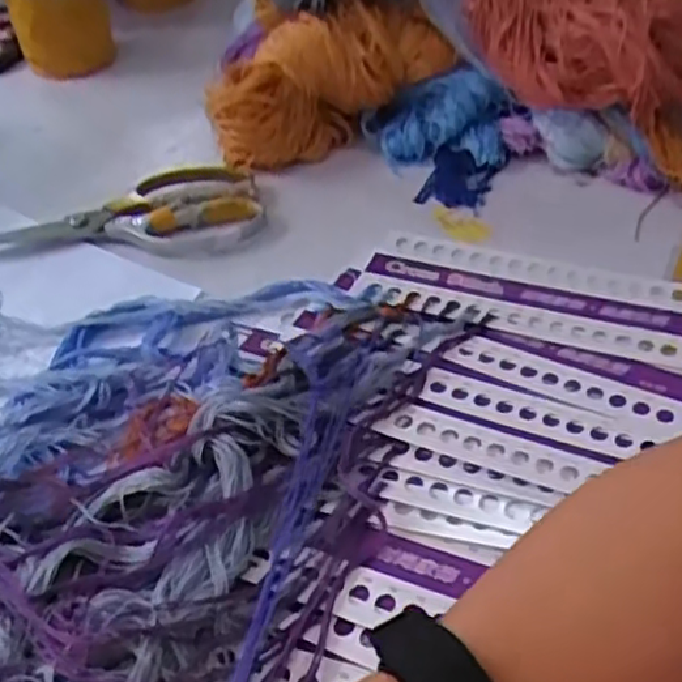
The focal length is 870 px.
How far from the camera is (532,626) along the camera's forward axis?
310mm

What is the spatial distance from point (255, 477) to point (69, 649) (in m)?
0.129

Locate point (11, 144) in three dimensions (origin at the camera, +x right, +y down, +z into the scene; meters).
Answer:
(-0.288, -0.171, 0.776)

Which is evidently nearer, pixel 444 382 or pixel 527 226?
pixel 444 382

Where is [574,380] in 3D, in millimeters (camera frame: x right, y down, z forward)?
(137, 23, 503)

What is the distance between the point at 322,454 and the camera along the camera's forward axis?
1.505 feet

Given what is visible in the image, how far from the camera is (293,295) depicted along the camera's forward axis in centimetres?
57.7

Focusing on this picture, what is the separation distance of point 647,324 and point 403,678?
343 mm

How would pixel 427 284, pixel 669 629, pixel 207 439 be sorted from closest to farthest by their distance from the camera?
pixel 669 629
pixel 207 439
pixel 427 284

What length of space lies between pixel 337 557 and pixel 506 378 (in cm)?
16.0

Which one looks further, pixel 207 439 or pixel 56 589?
pixel 207 439

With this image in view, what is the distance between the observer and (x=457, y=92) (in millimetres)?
742

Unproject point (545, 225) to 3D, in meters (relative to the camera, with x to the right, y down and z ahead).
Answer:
(0.169, -0.095, 0.717)

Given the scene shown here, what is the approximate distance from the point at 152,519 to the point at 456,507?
154mm

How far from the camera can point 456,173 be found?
69.0cm

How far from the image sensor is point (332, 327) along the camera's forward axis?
546mm

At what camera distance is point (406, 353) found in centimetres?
53.2

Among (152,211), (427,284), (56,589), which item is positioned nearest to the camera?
(56,589)

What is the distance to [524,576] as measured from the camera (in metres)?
0.312

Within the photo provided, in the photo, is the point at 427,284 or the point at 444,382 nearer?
the point at 444,382

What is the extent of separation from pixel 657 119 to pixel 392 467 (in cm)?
36.1

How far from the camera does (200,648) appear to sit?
377 mm
